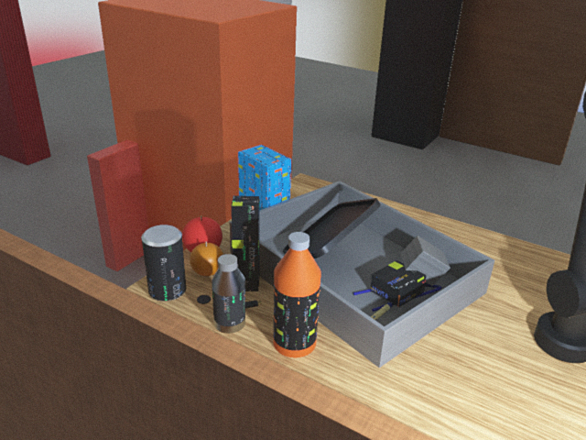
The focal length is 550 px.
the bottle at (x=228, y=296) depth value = 86.3 cm
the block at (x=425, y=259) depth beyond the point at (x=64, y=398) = 44.7 cm
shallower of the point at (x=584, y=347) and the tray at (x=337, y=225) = the point at (x=584, y=347)
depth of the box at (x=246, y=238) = 94.0 cm
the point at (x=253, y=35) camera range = 207.3 cm
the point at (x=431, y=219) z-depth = 124.6 cm
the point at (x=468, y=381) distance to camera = 82.2 cm
